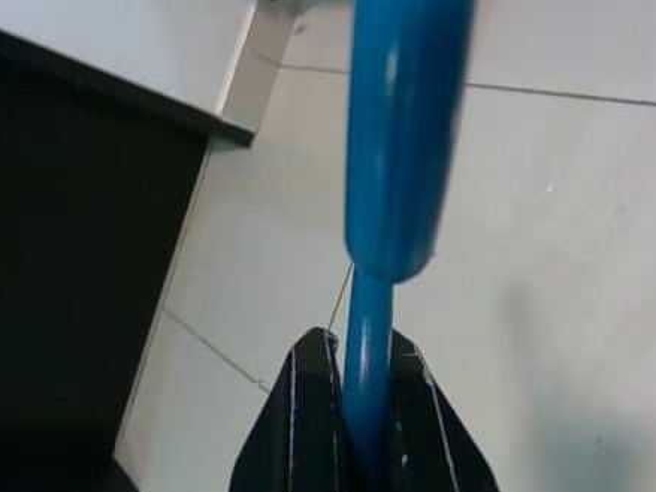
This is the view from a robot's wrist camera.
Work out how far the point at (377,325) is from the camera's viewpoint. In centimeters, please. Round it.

The depth is 8 centimeters.

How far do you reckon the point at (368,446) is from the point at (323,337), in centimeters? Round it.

That's roughly 2 centimeters.

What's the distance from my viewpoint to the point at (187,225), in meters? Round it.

Maybe 1.18 meters.

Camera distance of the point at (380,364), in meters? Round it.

Estimated at 0.08 meters.

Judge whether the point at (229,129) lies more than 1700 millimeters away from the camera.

No

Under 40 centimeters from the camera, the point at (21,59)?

No

